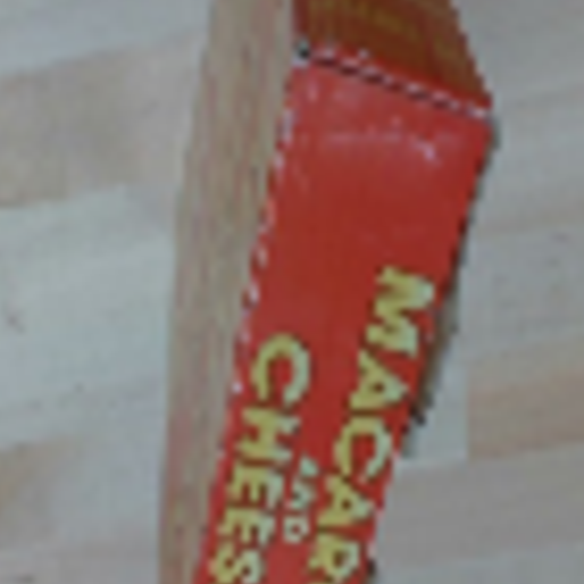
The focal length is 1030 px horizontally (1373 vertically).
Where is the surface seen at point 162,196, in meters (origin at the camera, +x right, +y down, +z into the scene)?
(-0.041, -0.023, 0.327)

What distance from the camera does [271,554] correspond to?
0.171 metres

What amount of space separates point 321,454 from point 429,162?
40 millimetres

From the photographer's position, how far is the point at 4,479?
0.360 m

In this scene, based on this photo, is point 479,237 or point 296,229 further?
point 479,237

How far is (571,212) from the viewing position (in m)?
0.345

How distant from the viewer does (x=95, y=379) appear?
34.7 cm

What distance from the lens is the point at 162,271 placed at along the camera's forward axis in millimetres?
334

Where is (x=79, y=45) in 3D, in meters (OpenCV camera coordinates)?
(-0.064, -0.056, 0.308)

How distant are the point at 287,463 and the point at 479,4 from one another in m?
0.185

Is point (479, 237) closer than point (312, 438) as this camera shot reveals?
No

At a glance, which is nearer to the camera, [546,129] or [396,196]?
[396,196]

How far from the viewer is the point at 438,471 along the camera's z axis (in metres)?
0.377

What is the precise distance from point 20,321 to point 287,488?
0.634 feet

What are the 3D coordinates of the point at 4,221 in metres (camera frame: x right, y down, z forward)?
(-0.092, -0.017, 0.326)

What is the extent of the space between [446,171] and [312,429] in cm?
3.8

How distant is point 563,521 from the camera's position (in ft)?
1.273

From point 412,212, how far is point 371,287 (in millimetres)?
11

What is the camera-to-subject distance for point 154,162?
0.323 meters

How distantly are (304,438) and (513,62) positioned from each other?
18.9 cm

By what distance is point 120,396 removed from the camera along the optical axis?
35.0 cm
